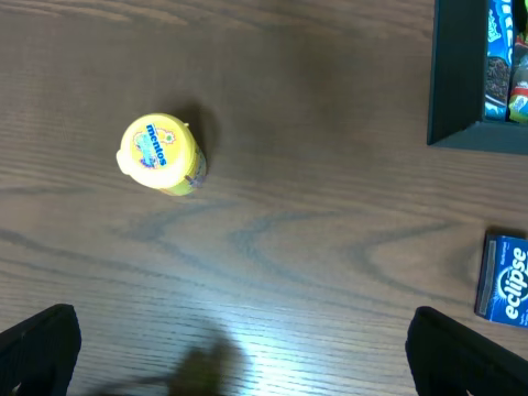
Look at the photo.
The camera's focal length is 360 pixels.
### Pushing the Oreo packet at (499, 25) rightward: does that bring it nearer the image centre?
No

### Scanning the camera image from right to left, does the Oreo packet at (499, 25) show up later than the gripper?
No

